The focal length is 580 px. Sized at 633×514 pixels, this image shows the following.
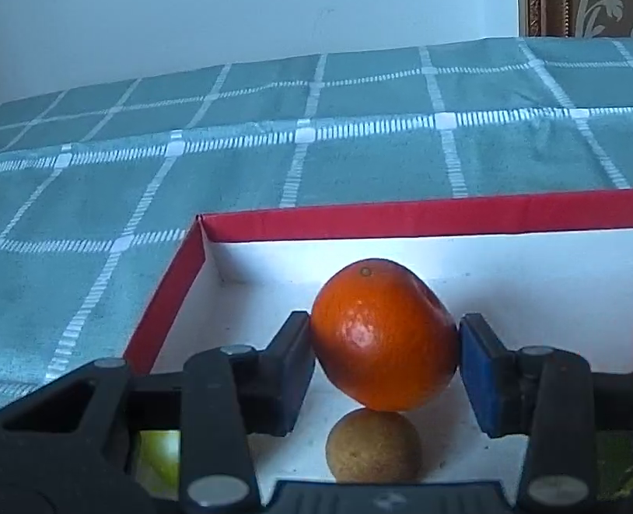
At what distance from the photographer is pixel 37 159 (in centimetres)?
39.4

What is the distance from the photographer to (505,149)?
1.047 feet

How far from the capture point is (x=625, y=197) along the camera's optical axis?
0.207 meters

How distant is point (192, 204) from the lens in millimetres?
318

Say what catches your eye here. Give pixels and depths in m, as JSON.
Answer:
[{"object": "orange", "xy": [384, 334], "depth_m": 0.133}]

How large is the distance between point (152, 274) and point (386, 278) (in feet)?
0.521

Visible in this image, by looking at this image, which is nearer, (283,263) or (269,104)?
(283,263)

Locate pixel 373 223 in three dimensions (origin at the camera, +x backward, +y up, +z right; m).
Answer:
(-0.229, 0.013, 0.023)

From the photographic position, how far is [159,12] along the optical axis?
2.168 ft

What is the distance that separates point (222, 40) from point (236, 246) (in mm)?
535

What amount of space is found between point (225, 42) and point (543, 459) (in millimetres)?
712

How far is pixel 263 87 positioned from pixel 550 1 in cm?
43.1

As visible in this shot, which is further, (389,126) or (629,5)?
(629,5)

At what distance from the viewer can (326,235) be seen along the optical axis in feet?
0.767

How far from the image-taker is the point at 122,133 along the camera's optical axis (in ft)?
1.385

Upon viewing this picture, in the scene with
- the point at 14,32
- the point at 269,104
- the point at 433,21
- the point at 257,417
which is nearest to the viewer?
the point at 257,417

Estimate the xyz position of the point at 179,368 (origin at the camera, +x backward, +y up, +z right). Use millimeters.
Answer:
(-206, -41, -50)

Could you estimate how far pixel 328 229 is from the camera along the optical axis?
233 millimetres
